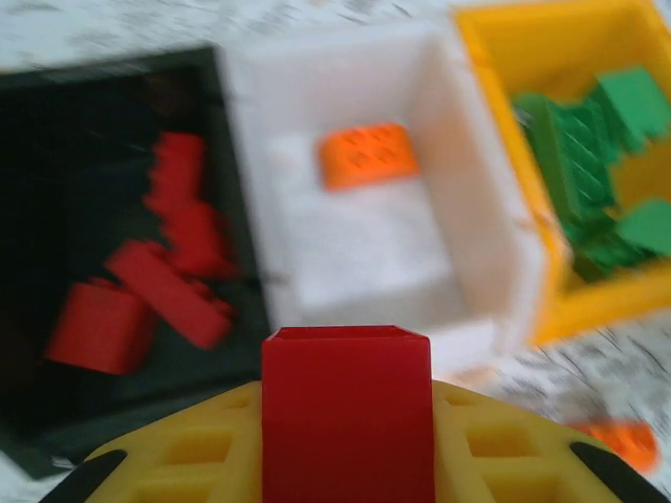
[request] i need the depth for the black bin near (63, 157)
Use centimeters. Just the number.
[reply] 23.3
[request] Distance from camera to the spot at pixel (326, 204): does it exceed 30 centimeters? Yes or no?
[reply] no
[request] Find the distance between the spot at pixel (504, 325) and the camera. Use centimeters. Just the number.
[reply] 19.9
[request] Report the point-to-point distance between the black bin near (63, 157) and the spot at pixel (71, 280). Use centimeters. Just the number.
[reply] 7.1
